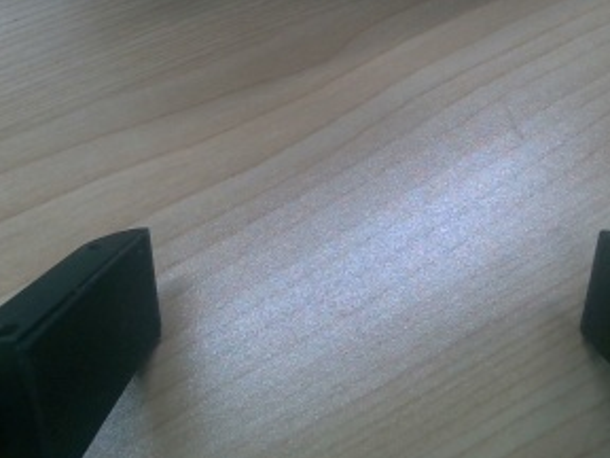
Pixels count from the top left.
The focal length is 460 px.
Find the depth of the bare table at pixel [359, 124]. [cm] 14.9 cm
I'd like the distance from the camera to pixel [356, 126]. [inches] 5.8 in
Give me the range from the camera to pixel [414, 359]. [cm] 11.4 cm
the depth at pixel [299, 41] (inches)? 6.6 in
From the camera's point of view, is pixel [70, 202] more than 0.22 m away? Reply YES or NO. NO
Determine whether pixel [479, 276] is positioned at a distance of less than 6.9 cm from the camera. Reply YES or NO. NO
